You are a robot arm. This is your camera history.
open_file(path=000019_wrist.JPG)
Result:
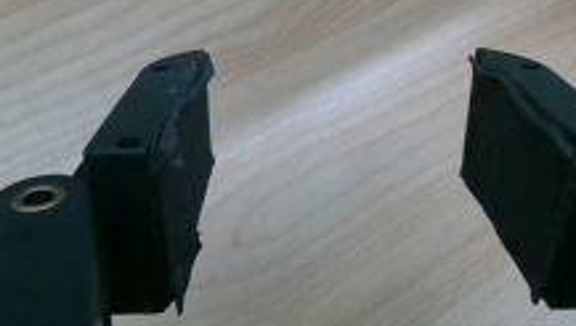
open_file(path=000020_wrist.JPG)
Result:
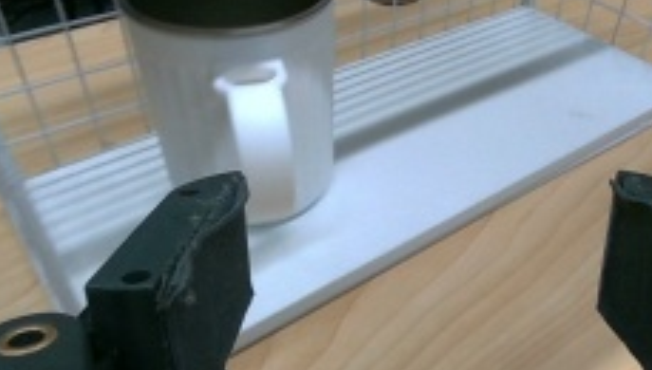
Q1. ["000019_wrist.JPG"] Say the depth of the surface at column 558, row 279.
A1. Approximately 85 millimetres.

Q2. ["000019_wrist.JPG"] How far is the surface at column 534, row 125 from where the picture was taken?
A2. Estimated at 87 millimetres.

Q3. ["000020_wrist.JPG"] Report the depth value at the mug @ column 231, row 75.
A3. The mug @ column 231, row 75 sits about 238 millimetres away.

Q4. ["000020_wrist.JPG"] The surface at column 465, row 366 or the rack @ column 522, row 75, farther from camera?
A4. The more distant is the rack @ column 522, row 75.

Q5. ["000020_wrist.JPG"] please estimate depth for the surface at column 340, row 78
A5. Around 403 millimetres.

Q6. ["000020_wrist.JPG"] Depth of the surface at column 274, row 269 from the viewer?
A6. Close to 279 millimetres.

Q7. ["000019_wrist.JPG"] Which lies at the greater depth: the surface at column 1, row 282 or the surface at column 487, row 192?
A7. The surface at column 487, row 192 is more distant.

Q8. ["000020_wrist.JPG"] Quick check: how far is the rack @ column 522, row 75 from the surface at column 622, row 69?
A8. That's roughly 73 millimetres.

